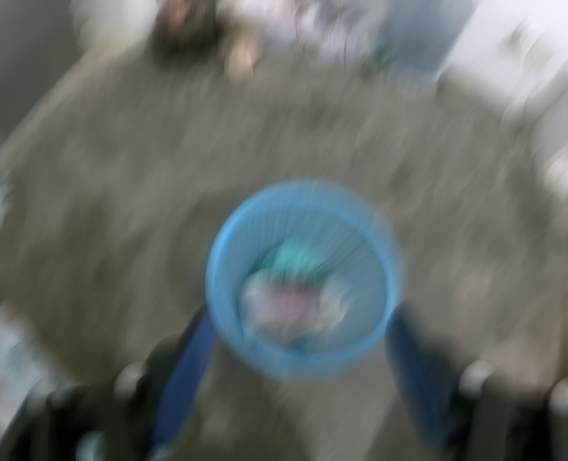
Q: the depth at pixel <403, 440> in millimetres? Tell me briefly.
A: Estimated at 528 millimetres.
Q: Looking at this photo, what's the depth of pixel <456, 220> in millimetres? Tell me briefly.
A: 762 millimetres from the camera.
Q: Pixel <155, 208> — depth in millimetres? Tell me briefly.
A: Estimated at 661 millimetres.
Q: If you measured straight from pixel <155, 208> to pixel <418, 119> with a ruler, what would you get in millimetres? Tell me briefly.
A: Close to 782 millimetres.
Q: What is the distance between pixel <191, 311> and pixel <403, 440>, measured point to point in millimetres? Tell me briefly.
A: Roughly 498 millimetres in a straight line.
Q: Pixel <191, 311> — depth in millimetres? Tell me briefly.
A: That's 587 millimetres.
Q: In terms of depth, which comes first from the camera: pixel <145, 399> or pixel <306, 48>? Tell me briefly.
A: Pixel <145, 399>.
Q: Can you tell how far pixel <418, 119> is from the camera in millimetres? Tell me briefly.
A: Maybe 900 millimetres.
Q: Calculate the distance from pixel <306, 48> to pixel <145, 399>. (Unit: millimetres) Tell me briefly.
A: 1058 millimetres or so.
